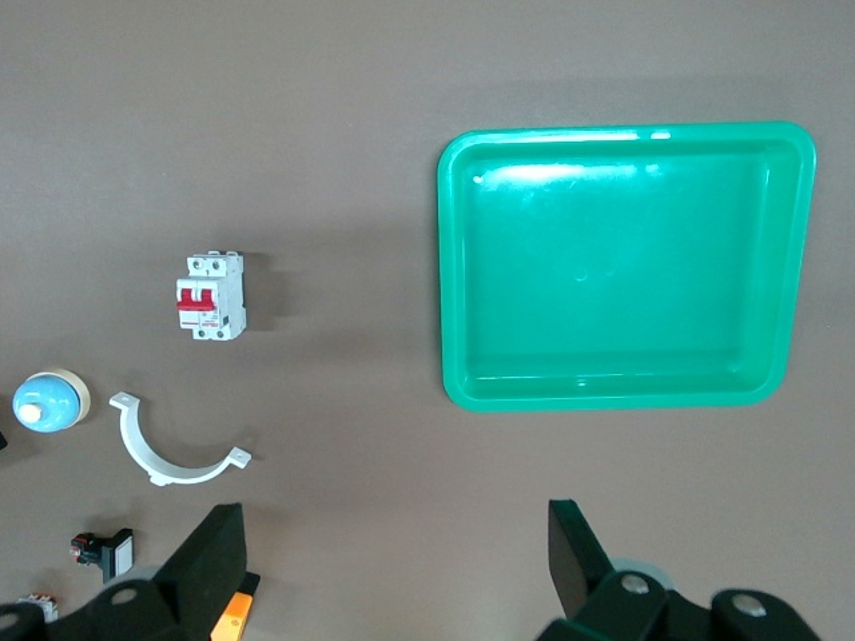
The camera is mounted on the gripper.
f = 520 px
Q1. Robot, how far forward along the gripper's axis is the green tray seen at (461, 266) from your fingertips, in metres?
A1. Approx. 0.336 metres

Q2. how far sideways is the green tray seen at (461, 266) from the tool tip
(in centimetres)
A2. Right: 4.3 centimetres

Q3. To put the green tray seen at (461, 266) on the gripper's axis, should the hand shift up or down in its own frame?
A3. Up

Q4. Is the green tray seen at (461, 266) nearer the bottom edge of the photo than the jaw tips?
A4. No

